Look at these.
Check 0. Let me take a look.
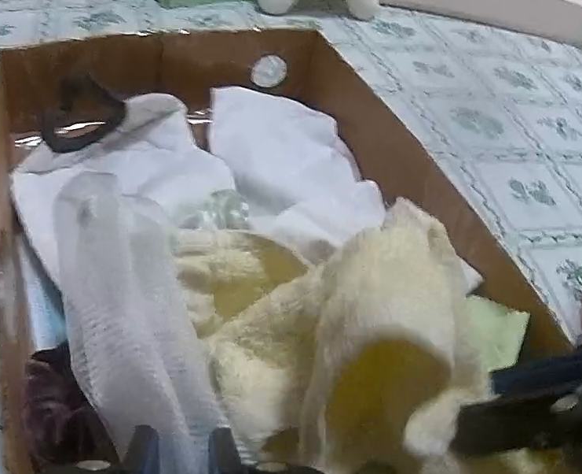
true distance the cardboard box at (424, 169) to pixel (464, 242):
4.7 cm
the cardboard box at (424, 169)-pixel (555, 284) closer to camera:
the cardboard box at (424, 169)
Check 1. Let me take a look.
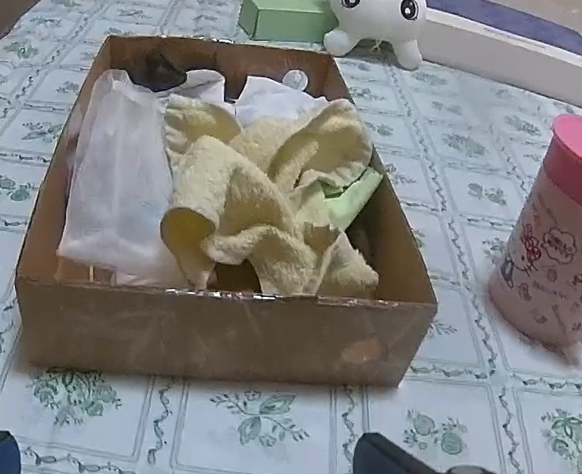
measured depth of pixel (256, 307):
27.9 cm
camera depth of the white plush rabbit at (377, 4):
68.8 cm
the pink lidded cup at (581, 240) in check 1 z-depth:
34.3 cm
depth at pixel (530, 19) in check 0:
65.6 cm
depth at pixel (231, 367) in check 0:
15.9 cm
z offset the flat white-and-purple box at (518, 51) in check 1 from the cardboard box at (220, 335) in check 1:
46.2 cm
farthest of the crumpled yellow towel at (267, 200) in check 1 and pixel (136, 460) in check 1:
the crumpled yellow towel at (267, 200) in check 1
